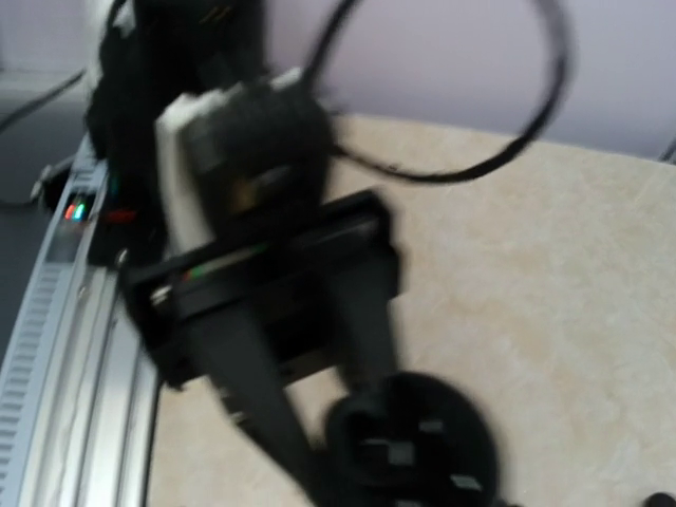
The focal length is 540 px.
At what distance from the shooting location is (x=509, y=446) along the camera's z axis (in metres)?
0.428

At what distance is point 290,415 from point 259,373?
15mm

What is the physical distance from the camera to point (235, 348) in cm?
15.1

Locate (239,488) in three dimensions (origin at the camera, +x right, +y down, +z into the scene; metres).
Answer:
(-0.069, 0.172, 0.373)

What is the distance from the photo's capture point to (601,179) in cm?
68.7

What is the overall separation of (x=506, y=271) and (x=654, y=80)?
42.8 cm

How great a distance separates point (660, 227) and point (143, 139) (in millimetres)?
656

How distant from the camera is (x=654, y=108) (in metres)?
0.743

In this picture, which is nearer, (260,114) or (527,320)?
(260,114)

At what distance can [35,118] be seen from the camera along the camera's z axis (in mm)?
582

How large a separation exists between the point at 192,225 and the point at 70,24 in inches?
22.68

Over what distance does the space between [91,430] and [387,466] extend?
0.326 meters

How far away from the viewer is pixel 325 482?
13.9 centimetres

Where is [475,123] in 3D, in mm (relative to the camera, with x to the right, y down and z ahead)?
(208, -190, 759)

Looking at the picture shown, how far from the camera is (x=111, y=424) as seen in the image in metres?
0.383

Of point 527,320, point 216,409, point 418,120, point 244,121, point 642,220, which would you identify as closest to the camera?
point 244,121

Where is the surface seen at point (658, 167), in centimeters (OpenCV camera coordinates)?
(49.4, -13.1, 73.8)

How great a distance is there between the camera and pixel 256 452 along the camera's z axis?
39.3cm

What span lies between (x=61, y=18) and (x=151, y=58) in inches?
20.18

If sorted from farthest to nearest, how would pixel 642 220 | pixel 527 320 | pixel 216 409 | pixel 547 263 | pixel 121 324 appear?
pixel 642 220 > pixel 547 263 > pixel 527 320 > pixel 121 324 > pixel 216 409

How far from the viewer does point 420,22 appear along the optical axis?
0.629 meters

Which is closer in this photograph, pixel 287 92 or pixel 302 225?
pixel 287 92
